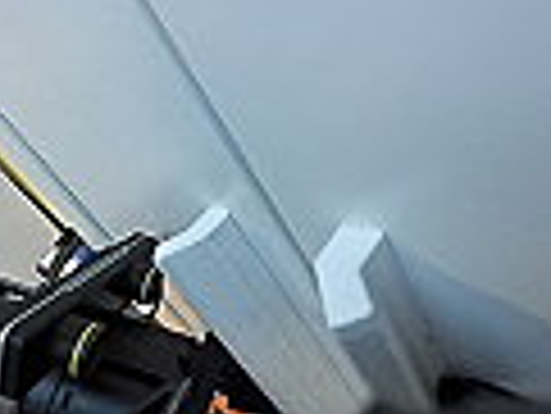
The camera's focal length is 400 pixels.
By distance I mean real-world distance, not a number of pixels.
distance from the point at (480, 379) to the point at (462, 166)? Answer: around 6.8 centimetres
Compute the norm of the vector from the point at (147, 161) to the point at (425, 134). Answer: around 12.1 centimetres
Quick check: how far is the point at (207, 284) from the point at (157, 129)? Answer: around 5.8 centimetres
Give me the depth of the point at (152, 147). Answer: around 15.0 centimetres
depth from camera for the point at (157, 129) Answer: around 13.7 centimetres
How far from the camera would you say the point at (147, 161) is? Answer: around 16.2 centimetres
